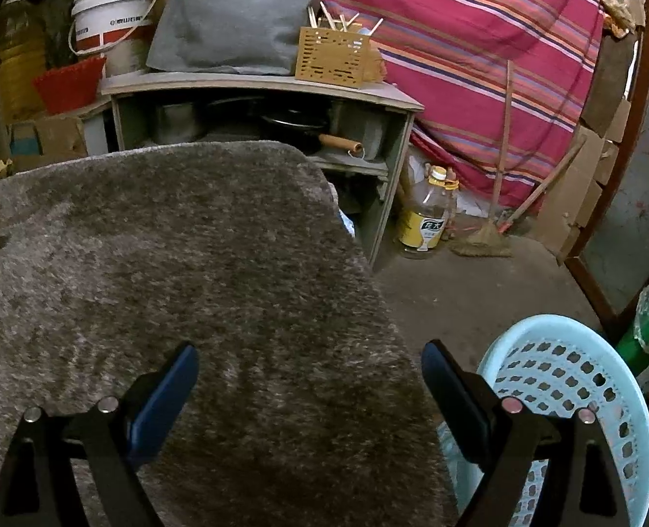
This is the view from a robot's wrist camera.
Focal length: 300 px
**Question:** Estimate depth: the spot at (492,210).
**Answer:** 1.168 m.

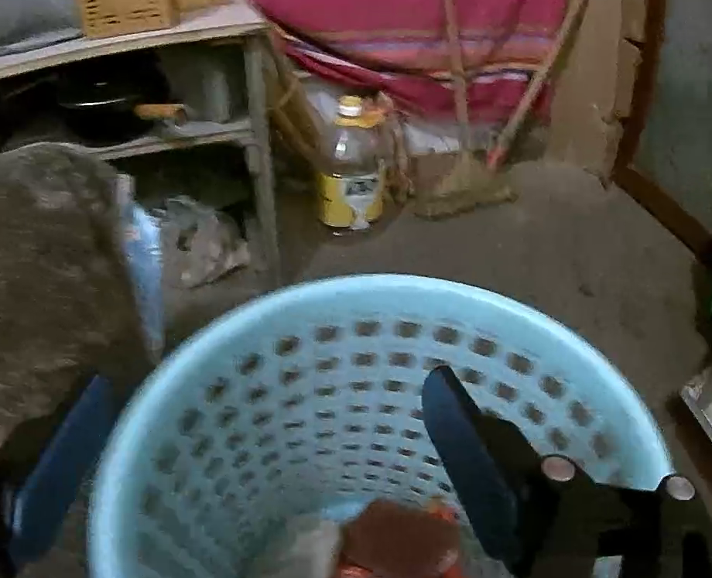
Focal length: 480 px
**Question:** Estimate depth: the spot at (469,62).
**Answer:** 1.230 m.

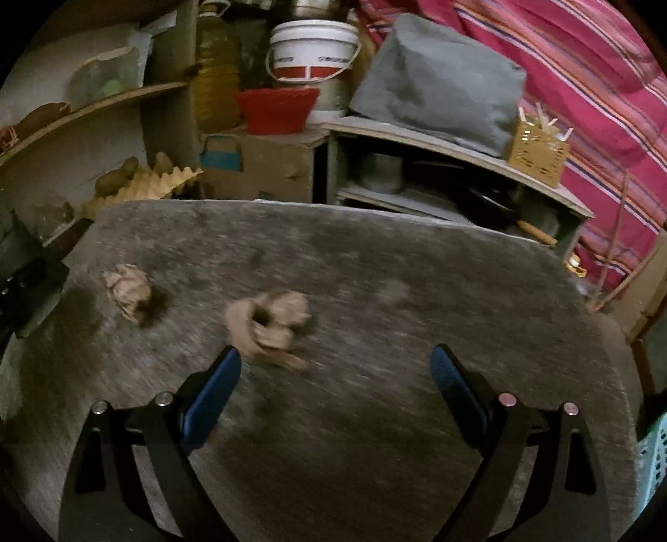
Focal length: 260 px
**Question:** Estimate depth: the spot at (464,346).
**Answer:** 0.177 m.

